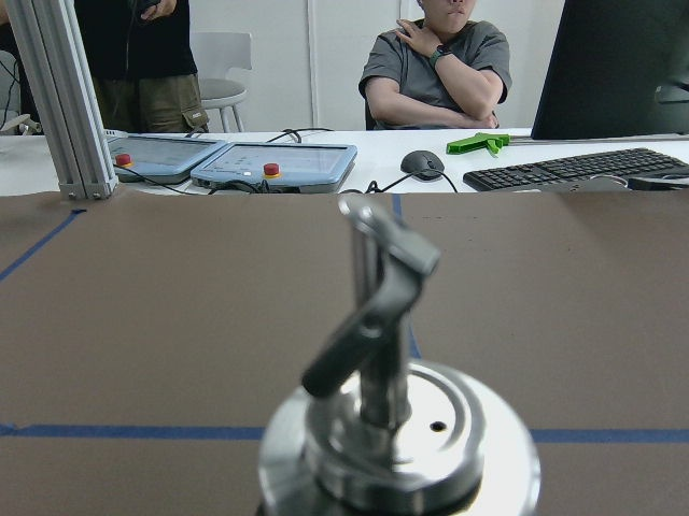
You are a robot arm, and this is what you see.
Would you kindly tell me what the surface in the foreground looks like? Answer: It is a flat brown surface marked with blue lines.
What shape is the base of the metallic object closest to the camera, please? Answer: Round, like a disc
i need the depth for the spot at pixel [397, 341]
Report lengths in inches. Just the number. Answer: 7.3
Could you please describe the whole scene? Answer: A blurry metallic device with a round base and an upright post is in the foreground, above a brown surface marked with blue lines. Behind it, a white table holds two tablet-like devices with red buttons, a mouse, a bright green object, a keyboard and a dark monitor. Two people are partly visible in the background, one of them with a hand on their shoulder.
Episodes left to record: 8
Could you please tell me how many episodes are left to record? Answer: 8 episodes
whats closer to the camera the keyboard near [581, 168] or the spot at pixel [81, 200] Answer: spot at pixel [81, 200]
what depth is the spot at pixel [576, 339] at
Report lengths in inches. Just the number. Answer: 15.5
